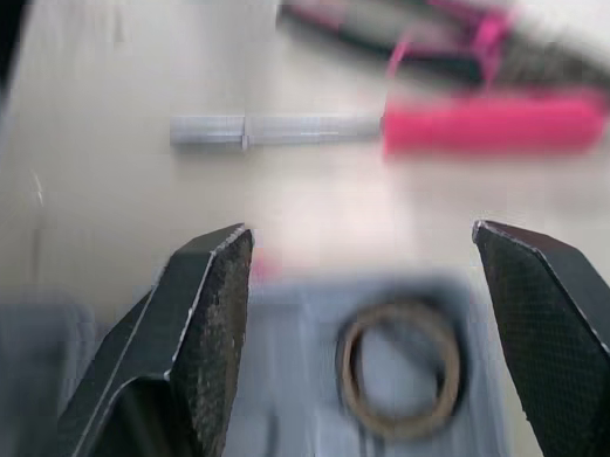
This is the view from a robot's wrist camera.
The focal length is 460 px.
**Question:** How far is the tape roll at pixel (401,368) to the spot at pixel (288,429)? Round it.
**Answer:** About 4 centimetres

**Question:** Range to the tape roll at pixel (401,368)? Round it.
**Answer:** About 15 centimetres

**Question:** What is the distance between the camera and the spot at pixel (342,75)? Round it.
**Answer:** About 20 centimetres

**Question:** What's the z-distance of the spot at pixel (288,429) from the camera? Round it.
**Answer:** About 15 centimetres

**Question:** What is the depth value of the spot at pixel (144,359)? Round it.
**Answer:** About 6 centimetres

**Question:** Could you estimate how far the spot at pixel (561,437) is from the camera? Round it.
**Answer:** About 7 centimetres

